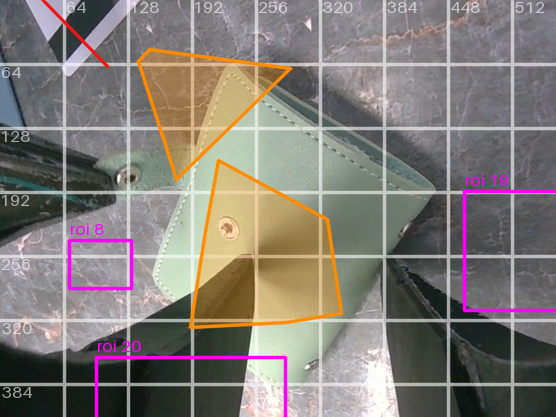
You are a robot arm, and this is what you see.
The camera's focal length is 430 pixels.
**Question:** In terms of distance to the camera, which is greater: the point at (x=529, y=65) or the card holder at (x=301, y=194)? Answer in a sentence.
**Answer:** Of the point at (x=529, y=65) and the card holder at (x=301, y=194), the camera is farther from the card holder at (x=301, y=194).

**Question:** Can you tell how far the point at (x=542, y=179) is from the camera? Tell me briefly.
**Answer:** The point at (x=542, y=179) is at a depth of 114 mm.

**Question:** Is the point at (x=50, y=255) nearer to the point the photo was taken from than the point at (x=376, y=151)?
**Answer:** No

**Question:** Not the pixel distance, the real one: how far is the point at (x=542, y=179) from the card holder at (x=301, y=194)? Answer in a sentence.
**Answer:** Taking depth into account, the point at (x=542, y=179) and the card holder at (x=301, y=194) are 71 mm apart.

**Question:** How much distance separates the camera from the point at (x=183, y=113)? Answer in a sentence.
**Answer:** The camera is separated from the point at (x=183, y=113) by 180 mm.

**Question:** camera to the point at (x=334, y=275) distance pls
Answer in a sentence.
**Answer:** Relative to the camera, the point at (x=334, y=275) sits at a depth of 143 mm.

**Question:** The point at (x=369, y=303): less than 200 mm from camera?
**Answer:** Yes

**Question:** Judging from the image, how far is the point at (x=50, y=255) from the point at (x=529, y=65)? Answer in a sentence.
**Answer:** The vector from the point at (x=50, y=255) to the point at (x=529, y=65) has a length of 271 mm.

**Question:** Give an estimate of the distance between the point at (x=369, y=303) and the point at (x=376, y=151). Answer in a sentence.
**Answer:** As the crow flies, the point at (x=369, y=303) to the point at (x=376, y=151) is 60 mm.

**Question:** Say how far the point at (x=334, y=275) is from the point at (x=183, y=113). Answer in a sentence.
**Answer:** The point at (x=183, y=113) lies at a distance from the point at (x=334, y=275) of about 92 mm.

